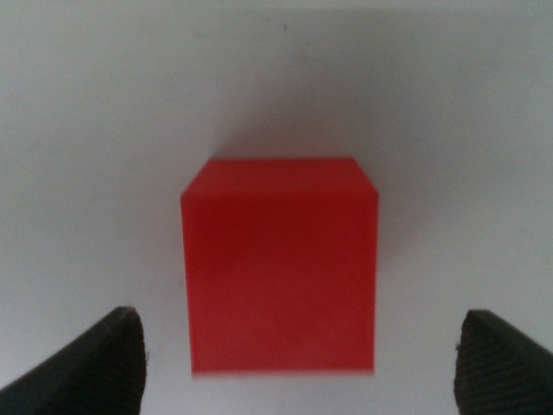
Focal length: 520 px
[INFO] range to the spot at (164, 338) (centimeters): 19.5
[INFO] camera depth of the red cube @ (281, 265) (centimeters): 13.9
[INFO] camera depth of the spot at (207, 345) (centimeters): 14.4
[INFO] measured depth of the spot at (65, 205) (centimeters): 17.9
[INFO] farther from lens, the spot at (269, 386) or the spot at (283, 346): spot at (269, 386)
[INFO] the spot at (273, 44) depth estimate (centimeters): 16.6
